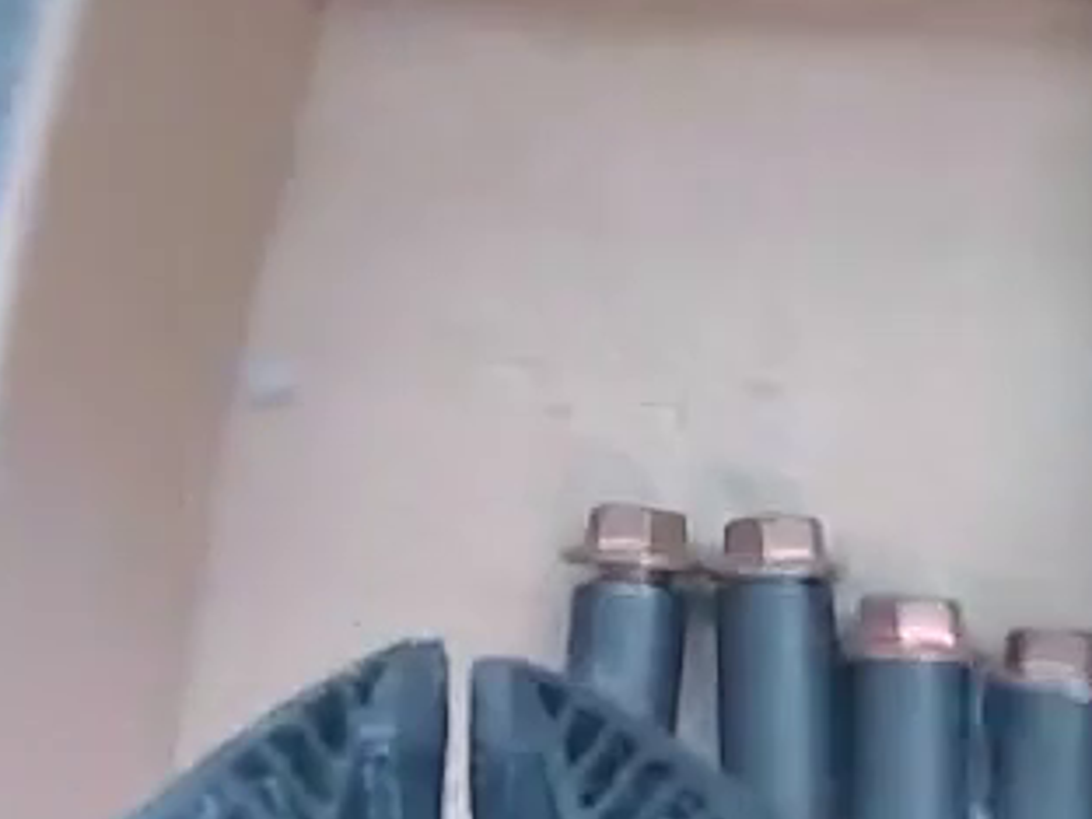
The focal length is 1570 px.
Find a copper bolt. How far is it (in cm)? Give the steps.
Position in the image: (628, 540)
Edges: (582, 539), (687, 539)
Span in the image = 687 - 582 = 105 px
Real span ≈ 1.7 cm
Distance from the camera = focal length × real span / span in the image = 1570 × 1.7 / 105 = 25.4 cm
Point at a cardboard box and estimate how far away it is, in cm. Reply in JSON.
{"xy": [1065, 211], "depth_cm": 25.4}
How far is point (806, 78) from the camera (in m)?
0.270
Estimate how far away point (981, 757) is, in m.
0.235
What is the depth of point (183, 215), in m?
0.262
